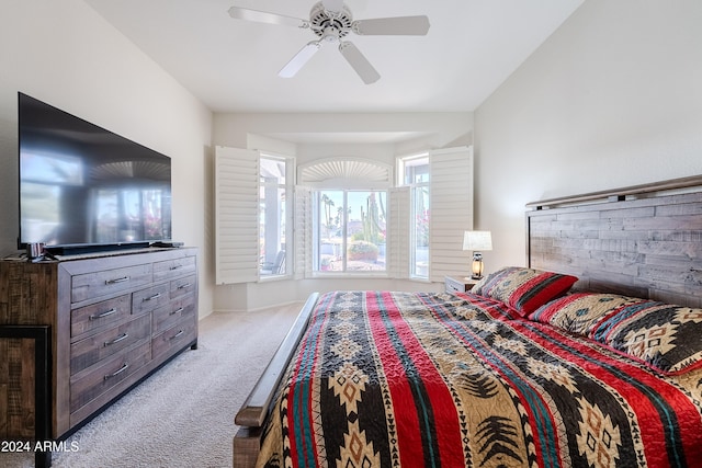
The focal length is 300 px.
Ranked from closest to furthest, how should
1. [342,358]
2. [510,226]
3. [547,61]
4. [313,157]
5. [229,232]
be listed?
[342,358]
[547,61]
[510,226]
[229,232]
[313,157]

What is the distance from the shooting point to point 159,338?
94.0 inches

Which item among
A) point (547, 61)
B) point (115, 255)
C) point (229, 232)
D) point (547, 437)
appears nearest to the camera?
point (547, 437)

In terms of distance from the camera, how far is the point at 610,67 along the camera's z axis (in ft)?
6.62

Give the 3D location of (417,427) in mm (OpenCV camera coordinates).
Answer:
(211, 619, 956)

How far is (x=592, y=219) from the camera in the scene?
6.83 feet

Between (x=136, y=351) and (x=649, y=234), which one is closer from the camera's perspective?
(x=649, y=234)

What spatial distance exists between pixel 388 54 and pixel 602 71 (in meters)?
1.70

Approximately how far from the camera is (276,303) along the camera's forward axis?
4.57 meters

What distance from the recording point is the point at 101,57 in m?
2.44

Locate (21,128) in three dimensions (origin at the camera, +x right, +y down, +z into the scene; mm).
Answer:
(-1743, -557, 1587)

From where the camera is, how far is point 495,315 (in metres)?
1.99

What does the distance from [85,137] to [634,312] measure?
328 centimetres

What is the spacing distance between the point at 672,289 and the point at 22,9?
405 centimetres

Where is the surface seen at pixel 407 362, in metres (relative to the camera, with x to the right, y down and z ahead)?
(0.23, 0.53, 1.23)

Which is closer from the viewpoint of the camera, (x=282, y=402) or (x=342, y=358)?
(x=282, y=402)

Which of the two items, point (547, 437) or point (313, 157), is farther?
point (313, 157)

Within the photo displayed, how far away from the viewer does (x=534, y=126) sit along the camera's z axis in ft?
9.35

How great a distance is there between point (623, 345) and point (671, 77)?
4.90 ft

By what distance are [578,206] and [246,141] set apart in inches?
154

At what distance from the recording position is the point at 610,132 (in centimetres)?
204

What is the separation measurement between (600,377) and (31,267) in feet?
8.54

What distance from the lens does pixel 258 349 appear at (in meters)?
3.00
